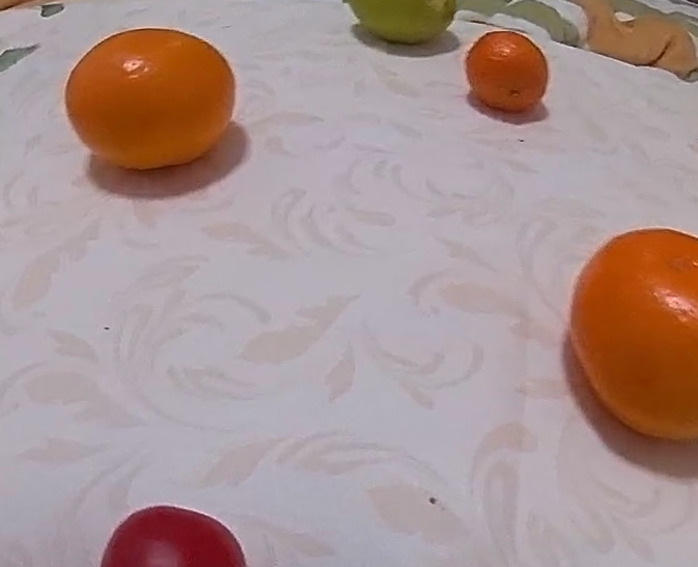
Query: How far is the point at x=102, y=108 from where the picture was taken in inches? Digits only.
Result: 7.8
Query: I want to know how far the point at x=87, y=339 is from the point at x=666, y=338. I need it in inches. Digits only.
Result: 6.0
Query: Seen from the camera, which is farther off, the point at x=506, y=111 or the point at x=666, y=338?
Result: point at x=506, y=111
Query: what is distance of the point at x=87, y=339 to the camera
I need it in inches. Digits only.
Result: 6.7
